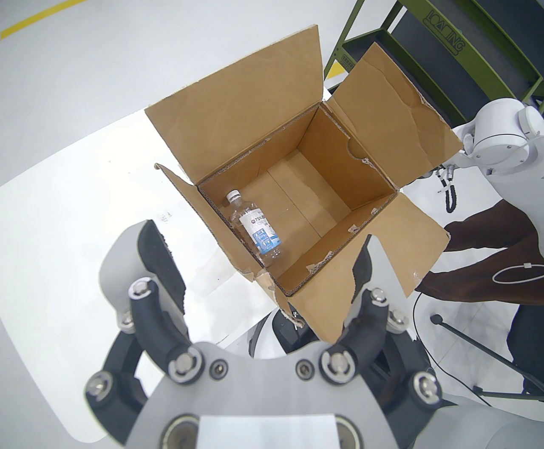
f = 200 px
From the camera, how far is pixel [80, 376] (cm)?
37.3 cm

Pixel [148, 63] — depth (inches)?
47.2 in

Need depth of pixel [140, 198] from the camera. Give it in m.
0.459 m

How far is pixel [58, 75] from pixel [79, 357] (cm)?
162.1 cm

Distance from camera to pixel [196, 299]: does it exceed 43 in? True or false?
False

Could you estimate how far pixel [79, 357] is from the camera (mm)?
380 mm

